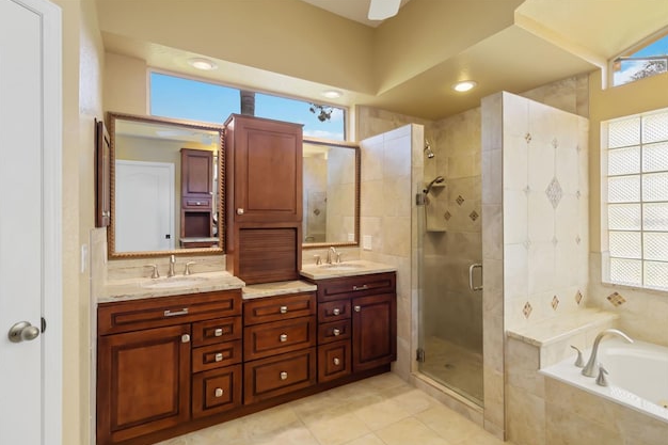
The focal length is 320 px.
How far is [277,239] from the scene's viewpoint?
256 cm

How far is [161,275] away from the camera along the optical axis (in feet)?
7.67

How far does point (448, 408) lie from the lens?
7.51 ft

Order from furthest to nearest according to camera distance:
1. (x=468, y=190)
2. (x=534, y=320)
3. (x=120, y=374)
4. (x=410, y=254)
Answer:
(x=468, y=190) → (x=410, y=254) → (x=534, y=320) → (x=120, y=374)

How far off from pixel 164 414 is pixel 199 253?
1.07 m

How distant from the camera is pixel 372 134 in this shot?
334cm

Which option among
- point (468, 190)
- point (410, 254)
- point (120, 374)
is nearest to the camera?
point (120, 374)

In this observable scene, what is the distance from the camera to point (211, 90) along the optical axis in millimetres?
2648

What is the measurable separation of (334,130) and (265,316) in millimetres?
1944

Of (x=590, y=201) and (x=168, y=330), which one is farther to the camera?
(x=590, y=201)

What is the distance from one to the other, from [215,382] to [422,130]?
2398 mm

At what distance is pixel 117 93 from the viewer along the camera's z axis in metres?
2.25

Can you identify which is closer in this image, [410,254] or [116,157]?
[116,157]

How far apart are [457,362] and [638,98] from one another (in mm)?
2456

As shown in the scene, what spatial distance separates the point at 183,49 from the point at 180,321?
1.78 meters

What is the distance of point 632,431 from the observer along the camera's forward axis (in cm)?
152

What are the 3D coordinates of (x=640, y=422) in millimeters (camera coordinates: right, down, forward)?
(1403, 913, 1492)

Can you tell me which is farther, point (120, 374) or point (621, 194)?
point (621, 194)

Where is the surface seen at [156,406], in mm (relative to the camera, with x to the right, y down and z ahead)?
(-1034, 1067, 1868)

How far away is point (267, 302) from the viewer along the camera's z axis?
7.29ft

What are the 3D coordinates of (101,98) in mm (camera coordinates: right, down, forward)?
(-1519, -810, 2095)

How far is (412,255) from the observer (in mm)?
2673

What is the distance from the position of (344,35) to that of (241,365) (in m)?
2.79
